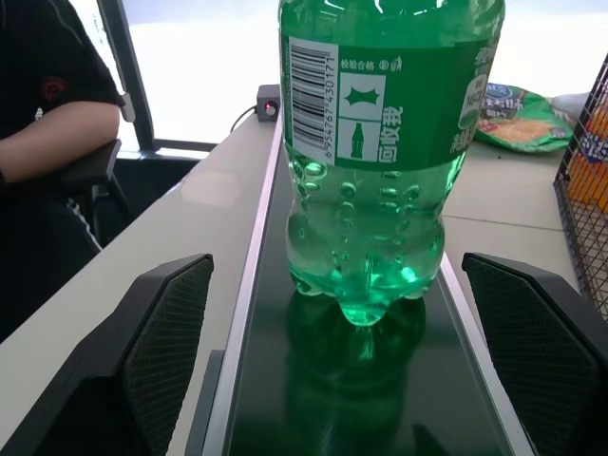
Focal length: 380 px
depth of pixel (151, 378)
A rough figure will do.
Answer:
Around 6 centimetres.
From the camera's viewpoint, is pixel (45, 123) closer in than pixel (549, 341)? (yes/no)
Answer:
No.
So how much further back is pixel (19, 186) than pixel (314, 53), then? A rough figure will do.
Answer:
Around 46 centimetres.
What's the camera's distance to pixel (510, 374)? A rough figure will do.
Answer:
Around 8 centimetres.
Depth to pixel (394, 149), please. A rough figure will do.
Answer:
Around 10 centimetres.
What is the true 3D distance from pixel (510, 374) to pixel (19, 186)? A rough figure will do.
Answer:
Around 66 centimetres.
